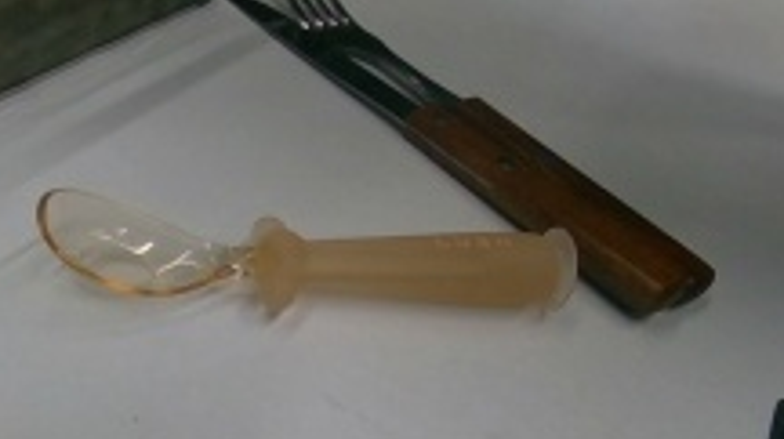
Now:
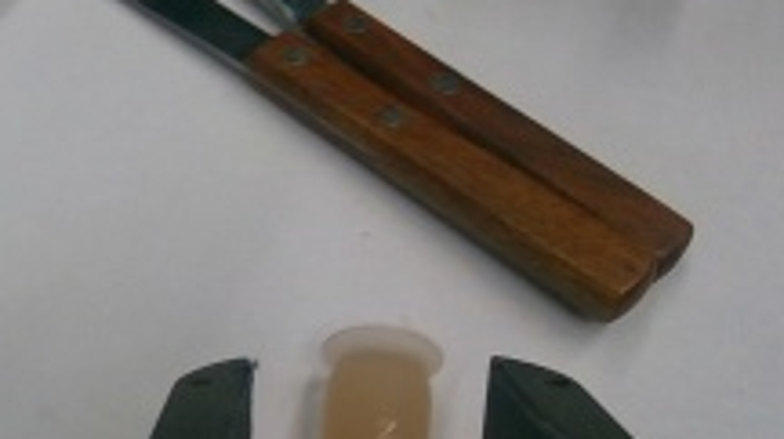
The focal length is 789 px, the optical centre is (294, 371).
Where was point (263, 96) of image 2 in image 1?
[410, 144]
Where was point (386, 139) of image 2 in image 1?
[501, 174]
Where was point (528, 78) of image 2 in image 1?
[600, 177]
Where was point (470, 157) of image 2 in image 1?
[560, 195]
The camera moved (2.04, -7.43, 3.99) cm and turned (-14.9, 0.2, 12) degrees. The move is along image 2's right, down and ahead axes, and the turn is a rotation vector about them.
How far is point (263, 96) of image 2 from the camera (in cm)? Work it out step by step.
Same point in image 1: (410, 144)
Lens distortion: small
With the camera's turn undone = (410, 144) rotated by (14.9, -0.2, -12) degrees = (342, -123)
Parallax in y = -123 - 96 = -219 px
Pixels from centre = -123 - 371 = -494 px
Depth = (focal length * move down - pixels from centre * move ahead) / parallax = (789 * (-7.43) - (-494) * 3.99) / (-219) = (-5862.27 - (-1971.06)) / (-219) = -3891.21 / (-219) = 17.8 cm
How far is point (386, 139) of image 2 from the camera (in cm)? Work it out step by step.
Same point in image 1: (501, 174)
Lens distortion: small
With the camera's turn undone = (501, 174) rotated by (14.9, -0.2, -12) degrees = (448, -109)
Parallax in y = -109 - 139 = -248 px
Pixels from centre = -109 - 371 = -480 px
Depth = (focal length * move down - pixels from centre * move ahead) / parallax = (789 * (-7.43) - (-480) * 3.99) / (-248) = (-5862.27 - (-1915.2)) / (-248) = -3947.07 / (-248) = 15.9 cm
